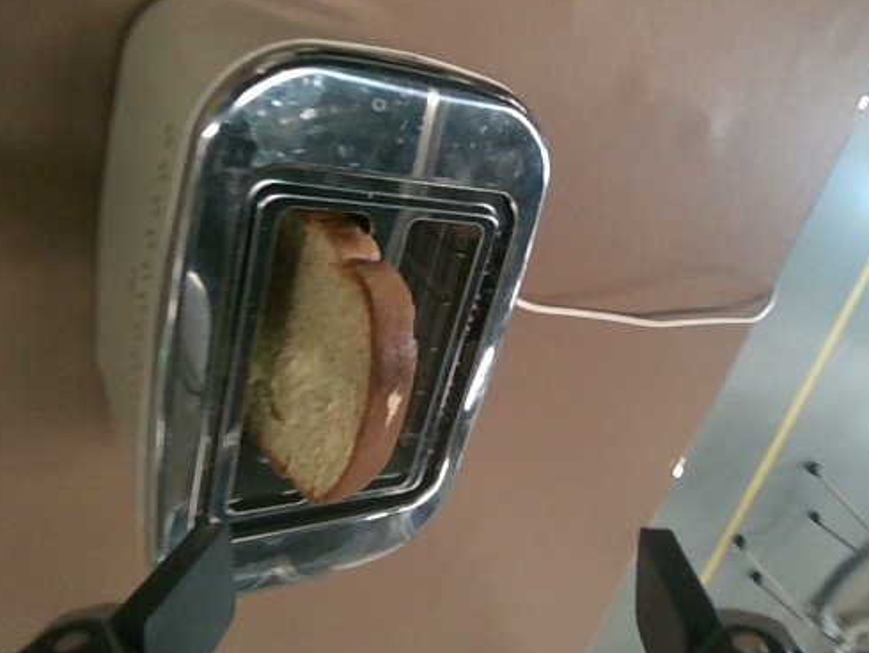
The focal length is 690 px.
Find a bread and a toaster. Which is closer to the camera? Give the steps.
Bread: at (336, 348), depth ~ 25.0 cm
Toaster: at (258, 112), depth ~ 22.3 cm
Depths: 22.3 < 25.0
Answer: toaster
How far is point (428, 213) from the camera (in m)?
0.28
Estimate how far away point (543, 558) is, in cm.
79.9
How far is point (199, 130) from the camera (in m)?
0.22
